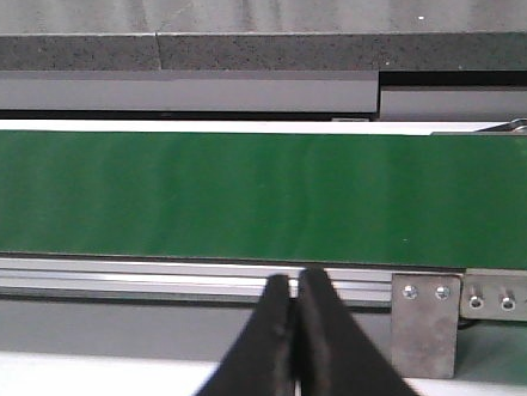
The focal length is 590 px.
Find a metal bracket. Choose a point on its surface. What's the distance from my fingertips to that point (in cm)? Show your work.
Where the fingertips would meet: pixel (306, 317), depth ≈ 11.7 cm
Metal bracket: pixel (423, 298), depth ≈ 29.3 cm
Ahead = object depth − fingertip depth = 29.3 − 11.7 = 17.6 cm
Right of the fingertips ≈ 6.3 cm
Down from the fingertips ≈ 3.9 cm
Distance = √(ahead² + right² + down²) = √(17.6² + 6.3² + 3.9²) = 19.1 cm
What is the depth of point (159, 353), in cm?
34.1
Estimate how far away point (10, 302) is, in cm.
38.4
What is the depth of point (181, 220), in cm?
33.4
